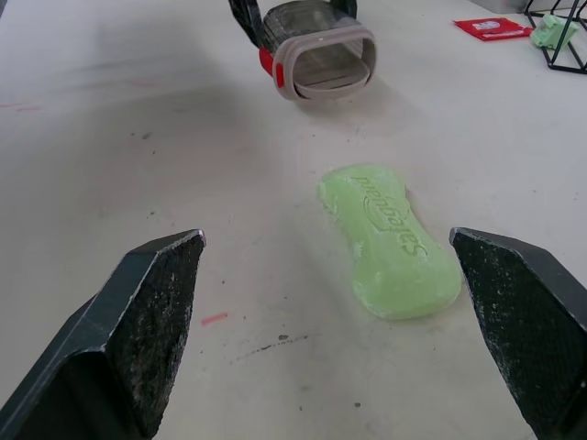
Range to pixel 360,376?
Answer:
13.6 centimeters
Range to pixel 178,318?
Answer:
8.2 centimeters
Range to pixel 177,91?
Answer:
29.2 centimeters
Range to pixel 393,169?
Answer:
23.0 centimeters
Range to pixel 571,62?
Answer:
34.8 centimeters
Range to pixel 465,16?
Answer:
45.8 centimeters
